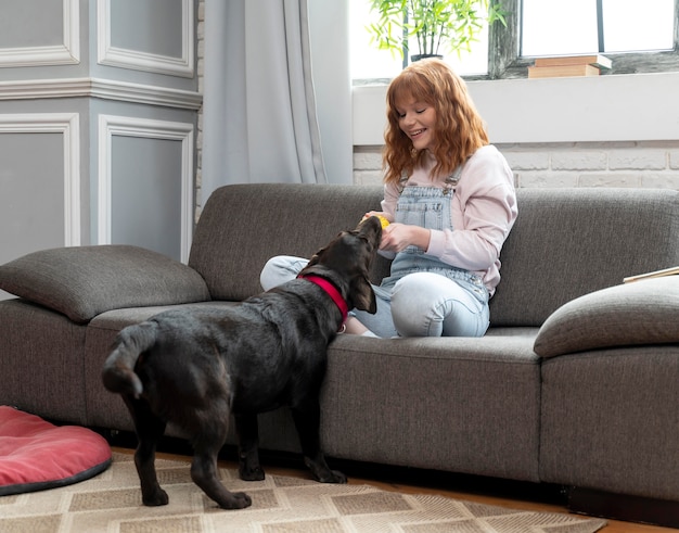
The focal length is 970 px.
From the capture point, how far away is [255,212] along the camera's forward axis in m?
3.11

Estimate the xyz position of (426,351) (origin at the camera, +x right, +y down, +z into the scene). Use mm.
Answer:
(197, 191, 2182)

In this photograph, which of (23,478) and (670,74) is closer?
(23,478)

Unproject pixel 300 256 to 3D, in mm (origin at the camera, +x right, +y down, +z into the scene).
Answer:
(-118, -30, 2959)

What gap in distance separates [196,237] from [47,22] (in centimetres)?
97

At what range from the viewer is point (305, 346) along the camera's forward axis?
2.20 m

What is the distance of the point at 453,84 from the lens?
256cm

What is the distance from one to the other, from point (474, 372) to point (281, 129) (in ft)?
5.09

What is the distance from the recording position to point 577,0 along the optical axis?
334 centimetres

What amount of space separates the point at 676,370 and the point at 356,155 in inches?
70.9

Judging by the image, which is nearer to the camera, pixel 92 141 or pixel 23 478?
pixel 23 478

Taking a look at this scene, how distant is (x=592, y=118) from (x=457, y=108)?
695mm

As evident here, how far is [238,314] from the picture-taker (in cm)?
213

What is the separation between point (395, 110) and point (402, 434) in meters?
0.90

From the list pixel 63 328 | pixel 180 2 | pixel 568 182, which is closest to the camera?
pixel 63 328

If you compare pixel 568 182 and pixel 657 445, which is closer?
pixel 657 445

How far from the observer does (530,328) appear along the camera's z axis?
2.61 m

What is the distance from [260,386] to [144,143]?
1.73m

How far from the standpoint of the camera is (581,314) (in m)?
2.03

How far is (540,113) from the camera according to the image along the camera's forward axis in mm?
3119

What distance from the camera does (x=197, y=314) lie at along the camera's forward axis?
2.08 metres

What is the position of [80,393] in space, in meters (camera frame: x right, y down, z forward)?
(-0.70, 0.35, 2.63)

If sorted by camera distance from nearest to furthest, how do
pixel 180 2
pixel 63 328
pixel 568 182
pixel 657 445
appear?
pixel 657 445 → pixel 63 328 → pixel 568 182 → pixel 180 2
